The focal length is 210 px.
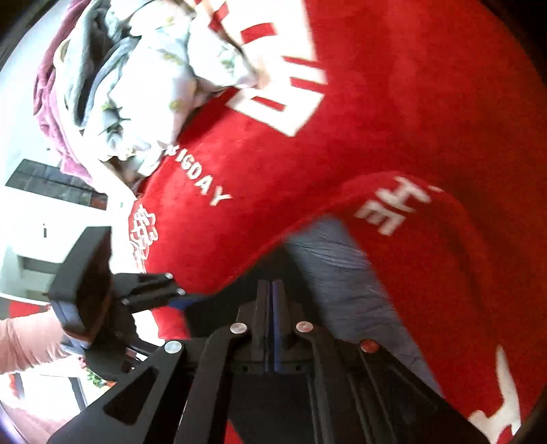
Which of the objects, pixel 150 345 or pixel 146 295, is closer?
pixel 150 345

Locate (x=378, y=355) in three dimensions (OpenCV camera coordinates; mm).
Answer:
(43, 47, 63)

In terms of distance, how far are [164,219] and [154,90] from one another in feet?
0.66

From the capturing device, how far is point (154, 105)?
0.736 feet

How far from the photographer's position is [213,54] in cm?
19.7

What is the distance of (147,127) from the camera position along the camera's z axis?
9.89 inches

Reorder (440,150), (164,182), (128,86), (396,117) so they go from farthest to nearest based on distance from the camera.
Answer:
(164,182)
(128,86)
(396,117)
(440,150)

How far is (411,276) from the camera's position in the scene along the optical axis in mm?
128

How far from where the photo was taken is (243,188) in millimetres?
245

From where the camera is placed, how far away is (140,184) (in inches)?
14.66

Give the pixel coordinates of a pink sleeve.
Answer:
[24, 345]

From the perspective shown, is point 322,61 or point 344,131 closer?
point 322,61

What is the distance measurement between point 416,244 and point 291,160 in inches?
6.14

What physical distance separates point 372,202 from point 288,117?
157 mm

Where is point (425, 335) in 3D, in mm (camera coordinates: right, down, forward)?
(114, 74, 107)

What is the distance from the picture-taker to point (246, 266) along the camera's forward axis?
21.6 centimetres

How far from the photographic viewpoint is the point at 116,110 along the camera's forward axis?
0.715 feet

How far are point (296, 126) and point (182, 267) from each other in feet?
0.77
